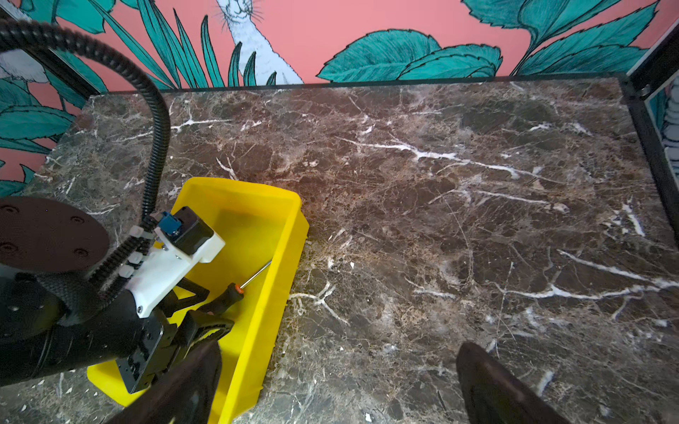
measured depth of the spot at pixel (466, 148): 36 centimeters.
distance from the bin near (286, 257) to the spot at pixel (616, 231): 39 centimeters.
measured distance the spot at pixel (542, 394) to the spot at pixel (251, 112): 59 centimeters.
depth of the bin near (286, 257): 27 centimeters.
